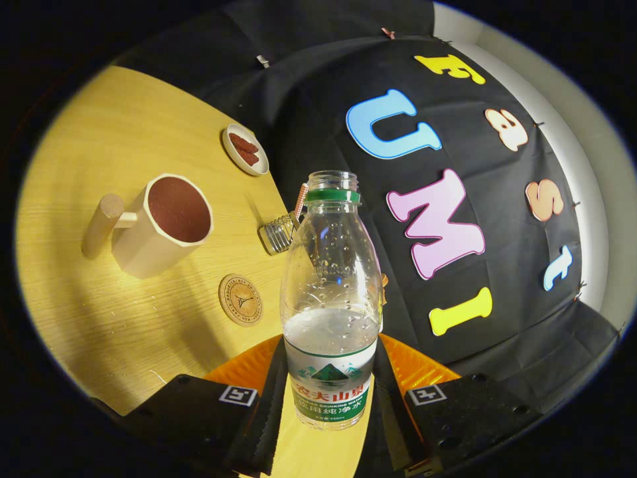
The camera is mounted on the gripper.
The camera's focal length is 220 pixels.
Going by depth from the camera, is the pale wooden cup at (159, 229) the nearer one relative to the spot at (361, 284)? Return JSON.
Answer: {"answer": false}
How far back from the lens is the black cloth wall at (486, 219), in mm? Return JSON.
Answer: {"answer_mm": 594}
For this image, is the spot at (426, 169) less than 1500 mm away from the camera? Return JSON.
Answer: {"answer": true}
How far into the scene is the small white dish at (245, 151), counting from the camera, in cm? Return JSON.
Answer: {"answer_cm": 61.3}
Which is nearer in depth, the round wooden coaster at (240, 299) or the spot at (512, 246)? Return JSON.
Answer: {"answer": "round wooden coaster at (240, 299)"}
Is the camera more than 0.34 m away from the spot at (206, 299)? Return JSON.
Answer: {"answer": false}
